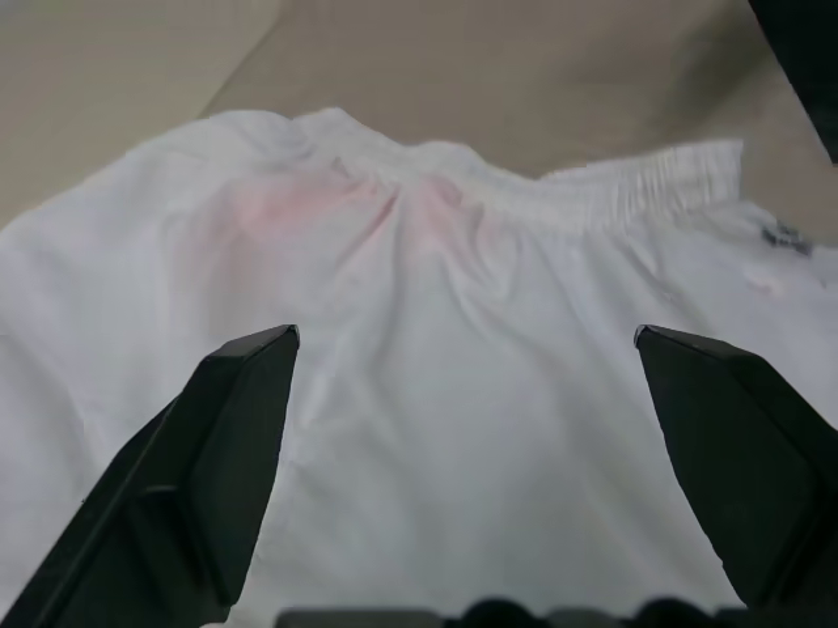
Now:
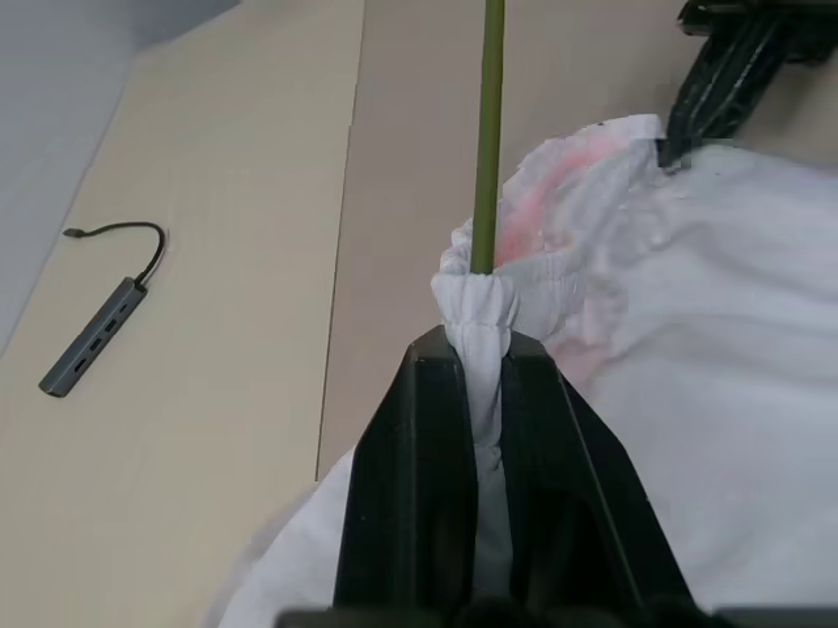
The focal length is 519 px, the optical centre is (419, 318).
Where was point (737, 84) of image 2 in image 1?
moved
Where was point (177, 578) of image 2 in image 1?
out of view
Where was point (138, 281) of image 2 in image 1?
out of view
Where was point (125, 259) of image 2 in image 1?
out of view
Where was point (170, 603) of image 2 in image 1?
out of view
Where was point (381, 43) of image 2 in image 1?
[301, 40]
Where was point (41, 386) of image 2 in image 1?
out of view
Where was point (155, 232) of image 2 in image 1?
out of view
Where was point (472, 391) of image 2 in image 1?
moved
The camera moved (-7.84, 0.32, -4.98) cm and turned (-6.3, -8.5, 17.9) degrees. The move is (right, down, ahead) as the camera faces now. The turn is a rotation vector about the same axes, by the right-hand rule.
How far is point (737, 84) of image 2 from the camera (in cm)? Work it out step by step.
Match in image 1: it moved, so can't triangulate
Depth: about 23.3 cm
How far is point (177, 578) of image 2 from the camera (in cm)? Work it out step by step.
Match in image 1: out of view, so can't triangulate
Depth: about 29.2 cm
